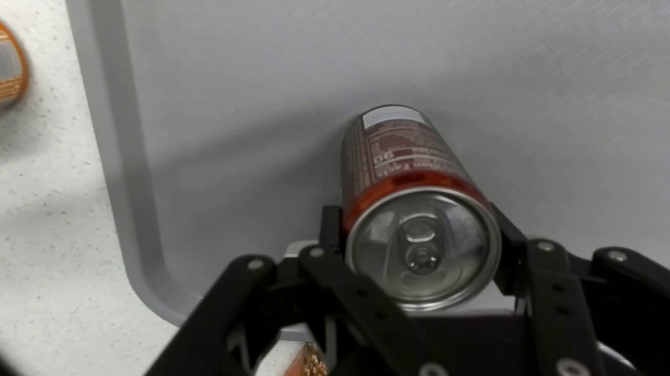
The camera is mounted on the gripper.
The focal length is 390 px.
Query: If I'm looking through this camera, how far away is point (540, 191)?
A: 14.3 cm
B: 24.3 cm
Result: B
Query: Are the camera and point (458, 135) separated by more than 31 cm?
A: No
B: Yes
Result: A
Query: Would you say point (67, 360) lies more than 57 cm from where the camera is?
A: Yes
B: No
Result: B
Query: Who's closer to the camera, point (524, 323) or point (40, 312)?
A: point (40, 312)
B: point (524, 323)
Result: B
Query: If you measured straight from point (458, 135) to point (540, 191) with a ruler, what would you get?
A: 10.5 cm
B: 25.7 cm
C: 16.4 cm
D: 6.7 cm
Result: D
Query: Can you tell how far point (364, 174) is from the camera?
A: 24.8 cm
B: 15.5 cm
Result: B
Query: What is the distance between the camera and point (221, 32)?
A: 39.1 cm
B: 5.8 cm
C: 10.9 cm
D: 20.7 cm
Result: D
